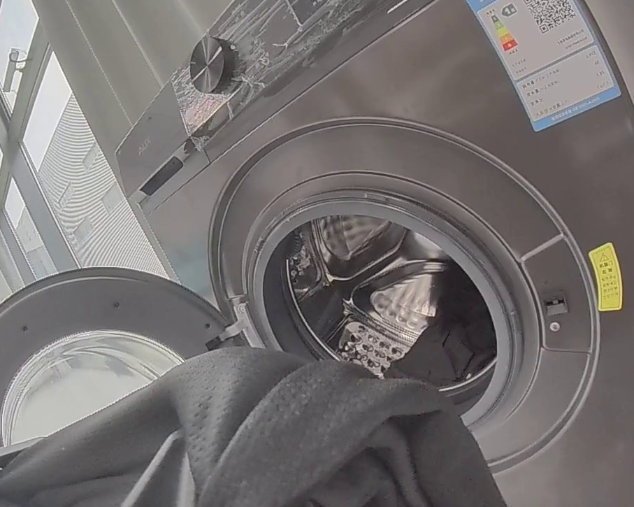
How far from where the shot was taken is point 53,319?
1.239 ft

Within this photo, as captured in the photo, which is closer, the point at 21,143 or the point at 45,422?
the point at 45,422

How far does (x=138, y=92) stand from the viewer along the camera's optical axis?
94.3cm

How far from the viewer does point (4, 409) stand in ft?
1.100

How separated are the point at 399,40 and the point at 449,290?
480mm

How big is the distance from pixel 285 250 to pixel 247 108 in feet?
0.576

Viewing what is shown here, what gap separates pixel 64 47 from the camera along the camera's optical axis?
990 mm

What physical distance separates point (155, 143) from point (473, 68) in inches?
14.91

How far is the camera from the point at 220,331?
48.7 cm

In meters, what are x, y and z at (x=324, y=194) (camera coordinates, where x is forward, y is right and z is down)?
(0.362, 0.009, -0.059)

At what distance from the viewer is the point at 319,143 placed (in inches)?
13.15

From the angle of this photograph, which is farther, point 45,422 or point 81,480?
point 45,422

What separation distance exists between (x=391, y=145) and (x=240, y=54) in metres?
0.168

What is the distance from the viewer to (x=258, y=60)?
12.13 inches

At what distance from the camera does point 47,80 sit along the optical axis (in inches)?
63.36

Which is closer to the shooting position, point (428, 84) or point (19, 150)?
point (428, 84)

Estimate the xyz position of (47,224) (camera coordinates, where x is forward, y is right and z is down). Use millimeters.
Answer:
(2181, -1958, -211)

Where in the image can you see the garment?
(330,444)
